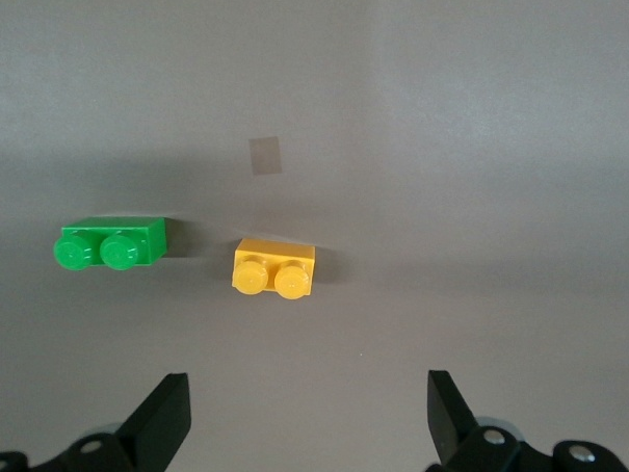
Prompt: Distance, please: fingertips to the yellow block.
Response: About 158 mm from the yellow block.

Prompt: In the image from the wrist camera, what shift lines the gripper up on the green brick?
Response: It needs 142 mm left and 40 mm up.

Prompt: How far is the green brick in front of your fingers, counting only the direction they point?
Response: About 123 mm.

